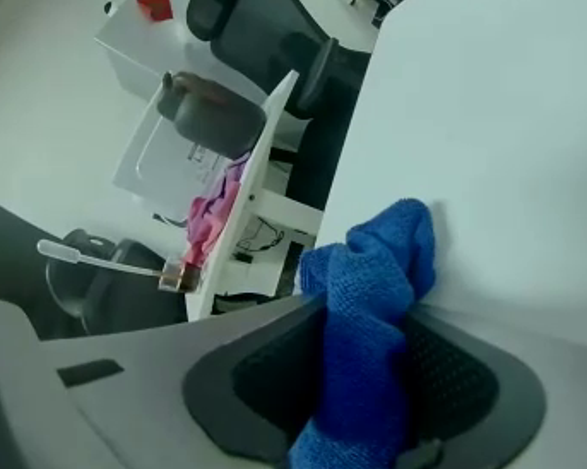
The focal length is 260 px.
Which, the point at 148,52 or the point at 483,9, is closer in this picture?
the point at 483,9

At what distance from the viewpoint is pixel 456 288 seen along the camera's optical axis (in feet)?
0.299

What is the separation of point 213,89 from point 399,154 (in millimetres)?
457

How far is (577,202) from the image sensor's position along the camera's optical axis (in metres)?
0.051

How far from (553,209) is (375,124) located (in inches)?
5.72

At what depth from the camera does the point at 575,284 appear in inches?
1.97

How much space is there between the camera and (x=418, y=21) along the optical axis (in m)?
0.158

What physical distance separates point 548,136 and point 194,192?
0.677 m

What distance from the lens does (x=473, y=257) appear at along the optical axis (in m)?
0.086

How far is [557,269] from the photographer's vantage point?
5.6 centimetres

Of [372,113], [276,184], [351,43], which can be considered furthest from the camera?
[351,43]

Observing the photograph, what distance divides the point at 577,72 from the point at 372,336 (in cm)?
13.3

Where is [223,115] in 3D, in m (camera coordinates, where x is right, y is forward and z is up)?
(-0.151, 0.495, 0.229)

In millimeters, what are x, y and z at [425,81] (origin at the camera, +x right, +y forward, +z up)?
(84, 135, 100)

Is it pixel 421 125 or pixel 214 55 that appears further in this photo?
pixel 214 55

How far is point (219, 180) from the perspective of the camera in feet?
1.977

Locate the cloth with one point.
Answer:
(375, 252)

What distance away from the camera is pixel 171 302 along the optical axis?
2.855 feet
